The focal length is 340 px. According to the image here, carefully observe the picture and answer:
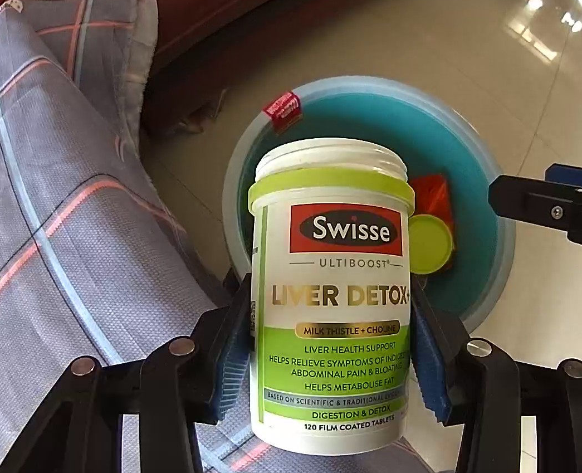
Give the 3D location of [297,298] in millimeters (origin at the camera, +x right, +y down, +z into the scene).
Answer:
(2, 16, 87)

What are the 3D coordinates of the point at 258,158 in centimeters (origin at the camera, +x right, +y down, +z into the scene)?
(-2.6, -6.1, 26.4)

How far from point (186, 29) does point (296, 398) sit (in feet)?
1.538

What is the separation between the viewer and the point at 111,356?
0.495ft

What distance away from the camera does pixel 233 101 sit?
0.755 meters

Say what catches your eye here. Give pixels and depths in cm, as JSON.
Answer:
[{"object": "bin", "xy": [497, 266], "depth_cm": 23.5}, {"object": "bottle", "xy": [332, 299], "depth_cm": 8.5}]

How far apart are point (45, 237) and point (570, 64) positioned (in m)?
1.665

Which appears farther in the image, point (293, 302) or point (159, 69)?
point (159, 69)

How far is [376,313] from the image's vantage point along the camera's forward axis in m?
0.087

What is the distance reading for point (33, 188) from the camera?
0.562 feet

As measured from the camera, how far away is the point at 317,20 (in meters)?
0.662

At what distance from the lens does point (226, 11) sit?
423 mm

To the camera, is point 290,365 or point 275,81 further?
point 275,81

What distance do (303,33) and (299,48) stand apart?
6.18 inches

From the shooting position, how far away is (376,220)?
0.089 m

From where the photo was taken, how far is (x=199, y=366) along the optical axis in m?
0.080

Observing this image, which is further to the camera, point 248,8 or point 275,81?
point 275,81

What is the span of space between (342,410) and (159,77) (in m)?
0.521
